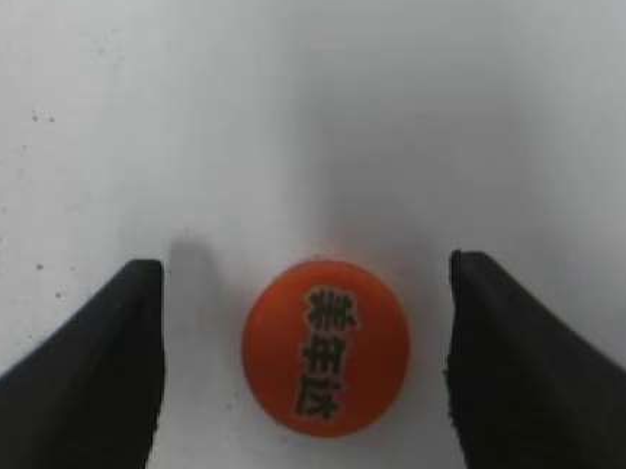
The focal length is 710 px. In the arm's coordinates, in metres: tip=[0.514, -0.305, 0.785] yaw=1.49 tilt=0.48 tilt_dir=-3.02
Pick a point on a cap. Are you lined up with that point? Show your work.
Cap: at (326, 346)
Spot straight below the gripper: (307, 314)
Offset right in the picture ≈ 0.003 m
Offset up in the picture ≈ -0.005 m
Picture right, in the arm's axes = (cos(yaw), sin(yaw)) = (cos(1.49), sin(1.49)) = (0.081, 0.997)
Picture up, in the arm's axes = (-sin(yaw), cos(yaw)) = (-0.997, 0.081)
Move = offset right × picture right + offset up × picture up = 0.003 × (0.081, 0.997) + (-0.005) × (-0.997, 0.081) = (0.005, 0.003) m
Target = tip + move = (0.514, -0.305) + (0.005, 0.003) = (0.519, -0.302) m
Distance to move = √(0.005² + 0.003²) = 0.006 m
Lined up (within 0.02 m)? 0.006 < 0.02, so yes
